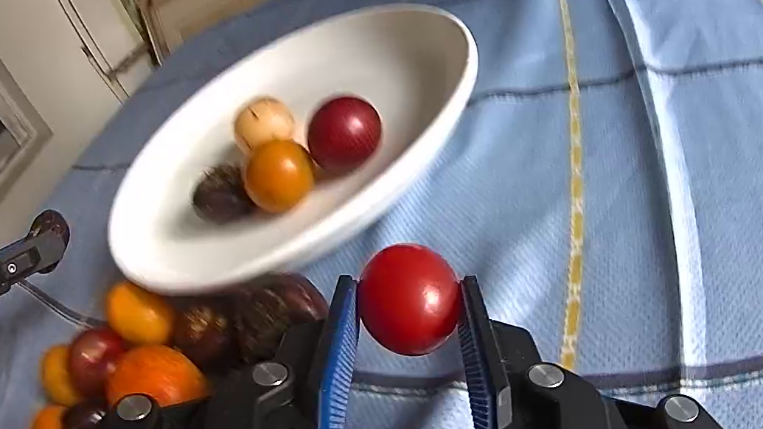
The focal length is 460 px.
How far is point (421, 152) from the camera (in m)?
0.18
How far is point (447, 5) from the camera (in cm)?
38.9
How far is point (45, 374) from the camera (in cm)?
17.6
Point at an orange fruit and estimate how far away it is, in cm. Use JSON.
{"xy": [278, 176], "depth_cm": 21.9}
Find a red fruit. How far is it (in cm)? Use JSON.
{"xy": [410, 300], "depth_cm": 11.1}
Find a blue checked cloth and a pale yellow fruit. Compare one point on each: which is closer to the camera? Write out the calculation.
Blue checked cloth: pixel (737, 189), depth ~ 14.9 cm
Pale yellow fruit: pixel (264, 121), depth ~ 26.6 cm
Depths: 14.9 < 26.6
Closer to the camera: blue checked cloth
